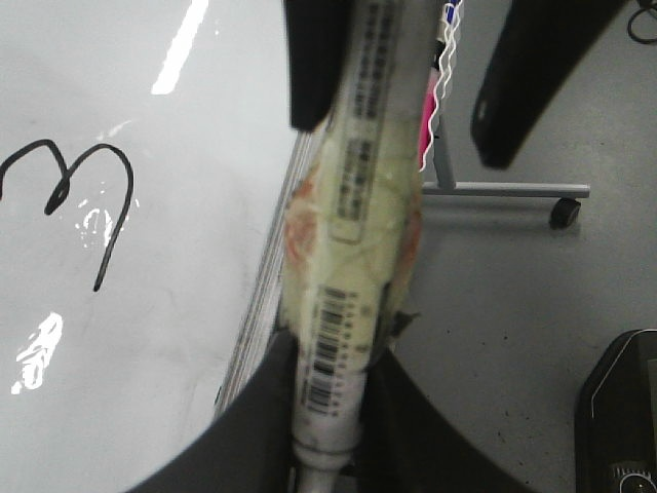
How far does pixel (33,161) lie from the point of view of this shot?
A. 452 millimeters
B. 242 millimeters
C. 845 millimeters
B

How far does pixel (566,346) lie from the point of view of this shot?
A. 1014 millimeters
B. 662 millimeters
A

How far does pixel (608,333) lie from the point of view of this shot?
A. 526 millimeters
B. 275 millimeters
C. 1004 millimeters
C

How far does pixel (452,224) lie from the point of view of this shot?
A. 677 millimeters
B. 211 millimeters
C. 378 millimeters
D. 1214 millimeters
D

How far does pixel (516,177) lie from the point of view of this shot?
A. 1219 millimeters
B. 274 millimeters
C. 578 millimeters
A

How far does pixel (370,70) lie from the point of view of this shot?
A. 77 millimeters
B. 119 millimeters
A

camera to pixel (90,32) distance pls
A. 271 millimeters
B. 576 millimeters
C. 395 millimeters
A

